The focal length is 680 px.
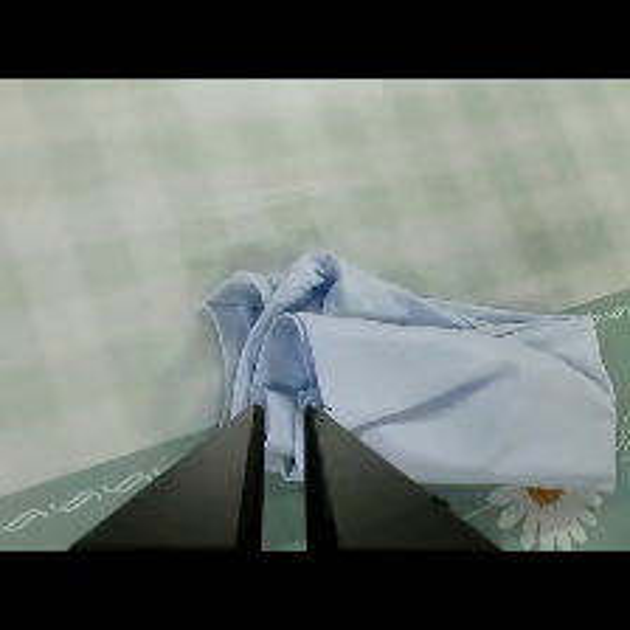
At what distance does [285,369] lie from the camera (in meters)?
0.49

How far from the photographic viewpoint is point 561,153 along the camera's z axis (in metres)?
0.68

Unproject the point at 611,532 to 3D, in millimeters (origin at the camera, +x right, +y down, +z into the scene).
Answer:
(276, 180, 586)

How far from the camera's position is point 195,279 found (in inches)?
20.10

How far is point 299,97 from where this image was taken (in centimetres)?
58.5

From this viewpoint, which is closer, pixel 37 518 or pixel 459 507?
pixel 37 518

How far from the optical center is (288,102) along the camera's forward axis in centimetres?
57.9

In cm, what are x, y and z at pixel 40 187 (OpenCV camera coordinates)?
(-18.2, -10.0, 48.7)

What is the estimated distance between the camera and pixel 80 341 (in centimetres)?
46.9

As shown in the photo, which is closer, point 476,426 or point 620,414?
point 476,426

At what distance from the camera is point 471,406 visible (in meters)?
0.49

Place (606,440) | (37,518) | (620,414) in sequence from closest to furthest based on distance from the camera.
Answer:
(37,518)
(606,440)
(620,414)

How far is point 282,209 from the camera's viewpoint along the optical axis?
1.809ft

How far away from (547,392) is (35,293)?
1.243ft

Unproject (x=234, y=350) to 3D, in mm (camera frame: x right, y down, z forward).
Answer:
(-44, 18, 508)

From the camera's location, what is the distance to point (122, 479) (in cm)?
45.7

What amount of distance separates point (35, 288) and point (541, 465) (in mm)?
385

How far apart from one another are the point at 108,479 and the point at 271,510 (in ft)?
0.38

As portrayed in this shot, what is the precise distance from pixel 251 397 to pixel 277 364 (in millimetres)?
31

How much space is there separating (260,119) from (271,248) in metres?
0.12

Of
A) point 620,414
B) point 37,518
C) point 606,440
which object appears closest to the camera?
point 37,518

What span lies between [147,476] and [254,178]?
0.25m

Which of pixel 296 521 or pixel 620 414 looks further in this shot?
pixel 620 414
